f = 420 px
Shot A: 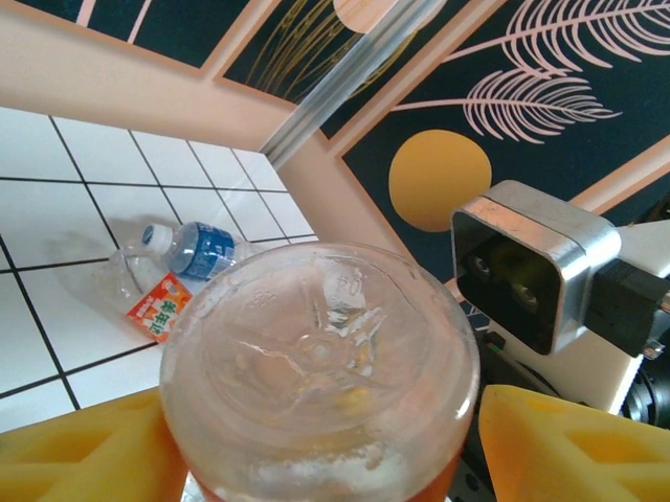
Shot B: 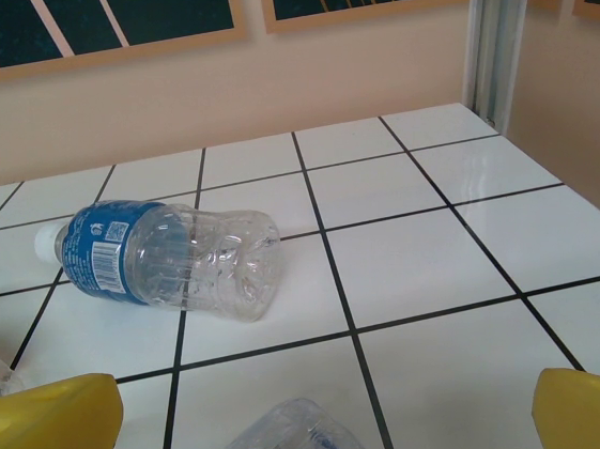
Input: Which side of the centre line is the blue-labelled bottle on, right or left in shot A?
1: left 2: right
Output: 1
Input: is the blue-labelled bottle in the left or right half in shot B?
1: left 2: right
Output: 1
